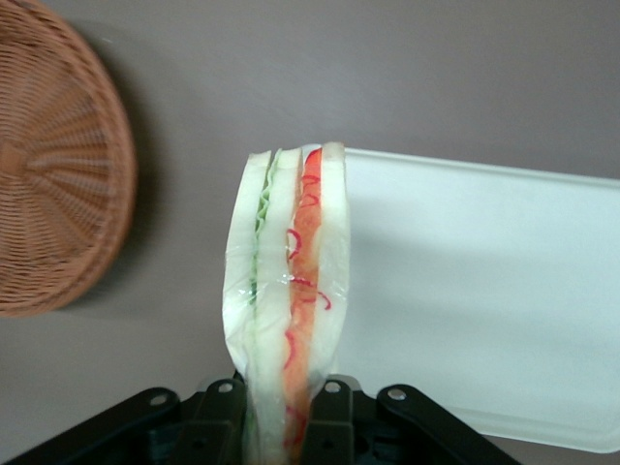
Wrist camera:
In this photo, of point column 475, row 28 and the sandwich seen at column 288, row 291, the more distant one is point column 475, row 28.
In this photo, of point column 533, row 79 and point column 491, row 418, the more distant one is point column 491, row 418.
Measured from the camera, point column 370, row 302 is 373mm away.
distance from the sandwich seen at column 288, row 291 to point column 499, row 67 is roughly 307mm
